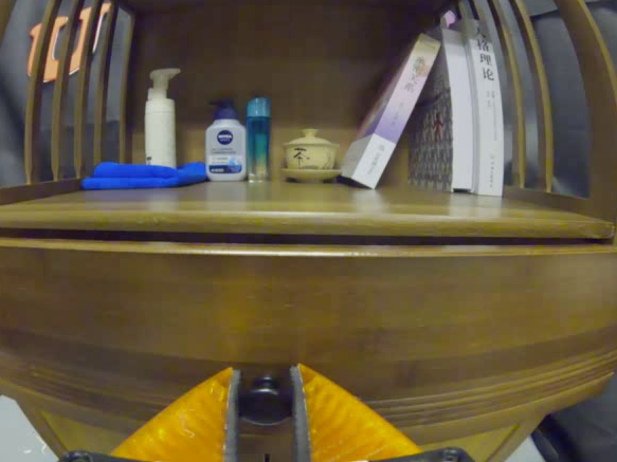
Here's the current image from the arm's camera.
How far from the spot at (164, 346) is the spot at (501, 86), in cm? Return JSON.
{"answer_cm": 47.5}
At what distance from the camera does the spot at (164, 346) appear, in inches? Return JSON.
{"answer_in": 6.0}
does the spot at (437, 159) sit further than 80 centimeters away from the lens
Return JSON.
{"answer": false}
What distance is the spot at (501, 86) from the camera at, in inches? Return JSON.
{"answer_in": 13.7}
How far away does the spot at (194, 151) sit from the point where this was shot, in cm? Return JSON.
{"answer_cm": 51.5}
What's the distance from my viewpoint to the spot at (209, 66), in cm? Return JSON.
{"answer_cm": 48.2}
